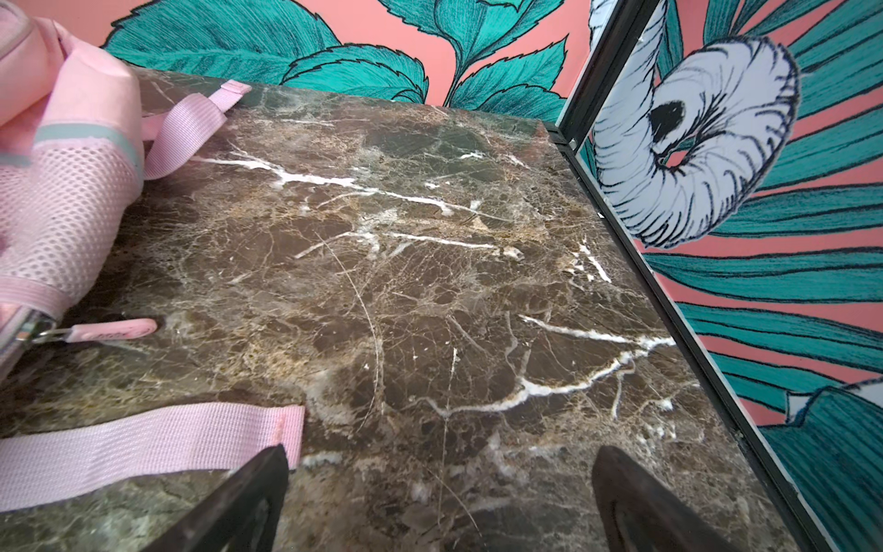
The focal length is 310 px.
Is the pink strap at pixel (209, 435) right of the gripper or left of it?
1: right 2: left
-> 2: left
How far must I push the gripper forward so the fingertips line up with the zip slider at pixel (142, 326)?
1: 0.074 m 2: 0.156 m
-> 1: 0.074 m
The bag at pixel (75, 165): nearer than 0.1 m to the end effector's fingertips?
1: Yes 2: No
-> 2: No
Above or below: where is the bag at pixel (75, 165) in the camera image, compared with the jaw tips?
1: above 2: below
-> 1: above
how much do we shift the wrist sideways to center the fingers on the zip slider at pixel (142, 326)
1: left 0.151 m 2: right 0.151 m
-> 1: left 0.151 m
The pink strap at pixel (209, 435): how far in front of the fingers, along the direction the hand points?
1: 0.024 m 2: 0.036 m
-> 2: 0.036 m
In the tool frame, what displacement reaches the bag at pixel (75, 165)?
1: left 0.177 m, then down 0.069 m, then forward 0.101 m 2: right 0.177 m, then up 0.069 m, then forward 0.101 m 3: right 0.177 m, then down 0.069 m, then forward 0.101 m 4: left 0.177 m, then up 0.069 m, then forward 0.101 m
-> 4: left 0.177 m, then up 0.069 m, then forward 0.101 m
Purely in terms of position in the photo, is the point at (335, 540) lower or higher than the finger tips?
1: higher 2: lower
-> 2: lower
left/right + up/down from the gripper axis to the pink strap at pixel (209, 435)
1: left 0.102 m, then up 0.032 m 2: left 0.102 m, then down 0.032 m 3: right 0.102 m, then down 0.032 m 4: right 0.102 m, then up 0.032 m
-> 2: left 0.102 m, then down 0.032 m
